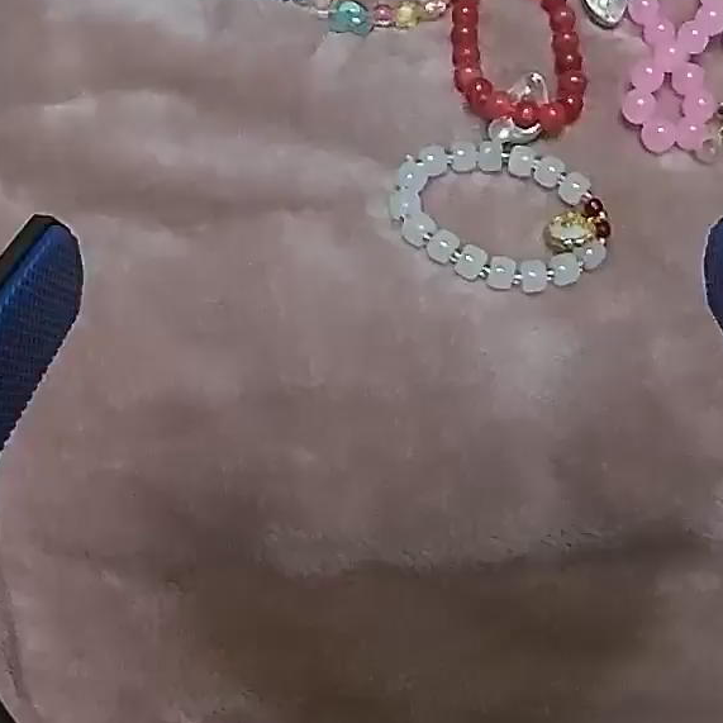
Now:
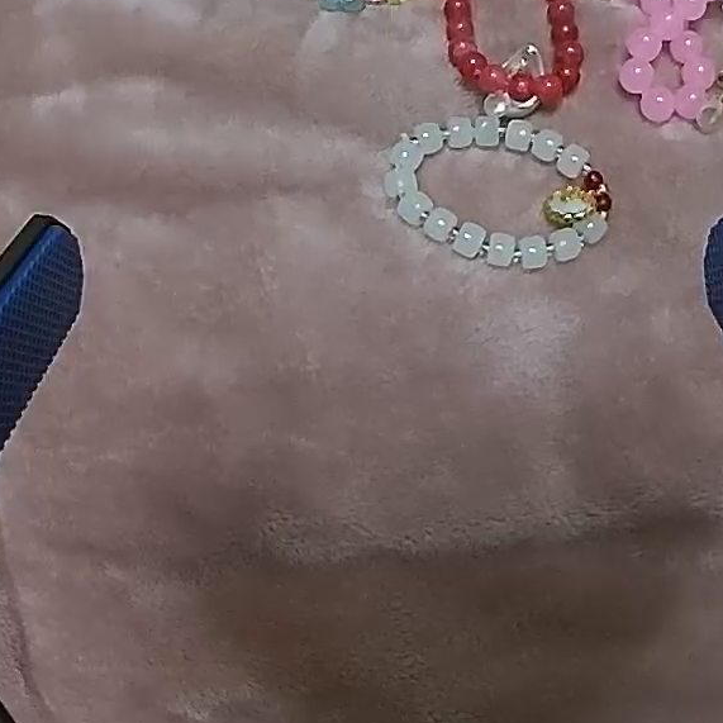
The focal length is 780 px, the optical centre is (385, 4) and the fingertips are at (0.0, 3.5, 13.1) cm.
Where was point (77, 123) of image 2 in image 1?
[87, 133]
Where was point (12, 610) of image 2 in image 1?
[4, 613]
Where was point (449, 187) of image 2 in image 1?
[452, 210]
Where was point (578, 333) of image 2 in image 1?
[576, 356]
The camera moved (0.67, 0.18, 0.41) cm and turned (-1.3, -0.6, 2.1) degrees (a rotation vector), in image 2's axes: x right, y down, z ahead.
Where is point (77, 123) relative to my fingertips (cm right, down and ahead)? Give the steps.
Same point in image 1: (87, 133)
Lens distortion: noticeable, but triangulation still works here
With the camera's turn undone = (87, 133) rotated by (1.3, 0.6, -2.1) degrees = (102, 125)
Disparity in x = 102 - 77 = 25 px
Pixels from centre = 102 - 385 = -283 px
Depth = (focal length * move right - pixels from centre * move ahead) / disparity = (780 * 0.67 - (-283) * 0.41) / 25 = (522.6 - (-116.03)) / 25 = 638.63 / 25 = 25.5 cm
Right of the camera: about -10.8 cm
Down from the camera: about 4.2 cm
Offset = (right, down, depth) - fingertips = (-10.8, 4.2, 25.5) - (0.0, 3.5, 13.1) = (-10.8, 0.7, 12.4) cm
Would the fingertips close on that exact spot? no
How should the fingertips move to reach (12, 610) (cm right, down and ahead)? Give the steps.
Same point in image 1: (4, 613)
Lens distortion: too large to triangulate
Depth by eye: about 16.1 cm
Right of the camera: about -11.3 cm
Down from the camera: about 18.3 cm
Offset = (right, down, depth) - fingertips = (-11.3, 18.3, 16.1) - (0.0, 3.5, 13.1) = (-11.3, 14.8, 3.0) cm
Would the fingertips close on that exact spot? no
